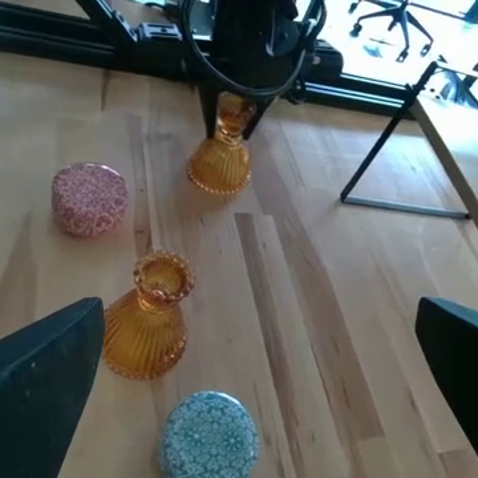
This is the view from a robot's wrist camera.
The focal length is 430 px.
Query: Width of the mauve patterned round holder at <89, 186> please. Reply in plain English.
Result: I'd put it at 6.0 cm.
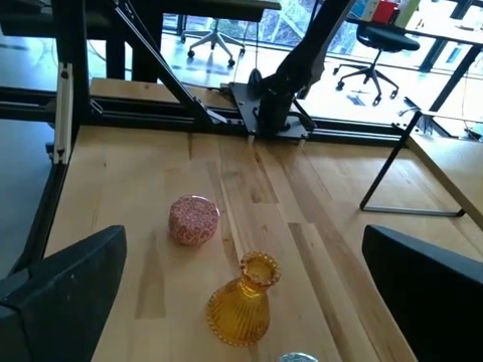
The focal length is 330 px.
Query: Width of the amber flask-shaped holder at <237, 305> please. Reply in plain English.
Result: I'd put it at 5.7 cm.
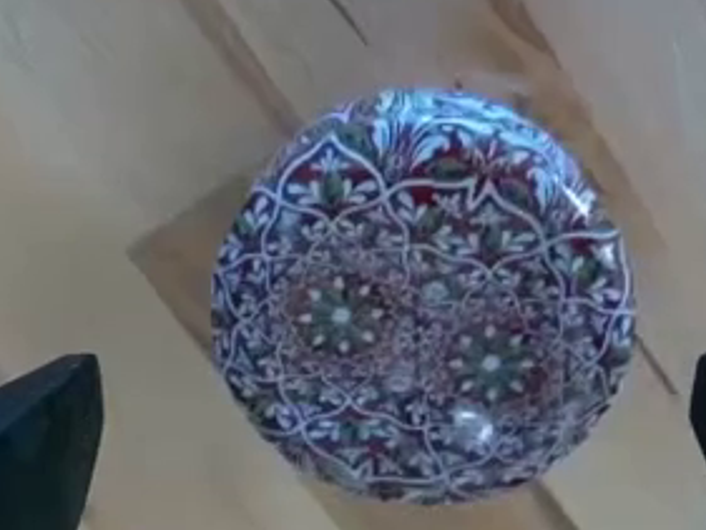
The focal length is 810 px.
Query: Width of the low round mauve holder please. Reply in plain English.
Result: I'd put it at 5.8 cm.
